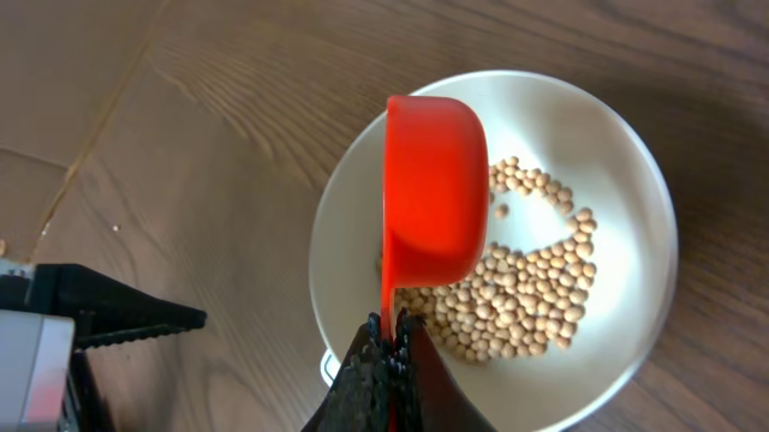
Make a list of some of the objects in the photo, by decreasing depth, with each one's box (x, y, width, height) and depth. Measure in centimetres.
1. beige round bead: [509, 324, 17, 16], 20.0 cm
2. beige round bead: [576, 241, 18, 18], 19.8 cm
3. beige round bead: [568, 289, 20, 16], 19.3 cm
4. beige round bead: [564, 306, 20, 17], 19.2 cm
5. beige round bead: [559, 322, 18, 16], 19.1 cm
6. white bowl: [310, 71, 368, 360], 18.9 cm

